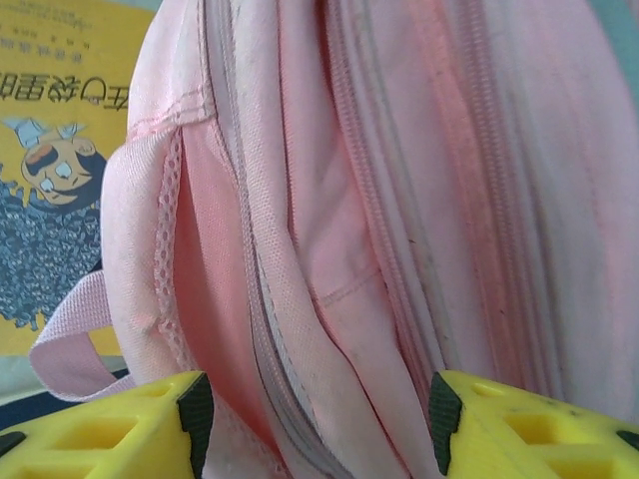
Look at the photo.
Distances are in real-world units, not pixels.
From point (51, 160) to point (222, 167) it is 6.5 in.
Of point (51, 160) and point (222, 167), nearest the camera position is point (222, 167).
Seen from the camera, point (357, 221) lies at a depth of 4.5 in.
The z-distance from the camera to point (443, 445) is 3.4 in.
The depth at point (136, 239) is 4.4 in.
Point (247, 363) sits 4.5 in from the camera.
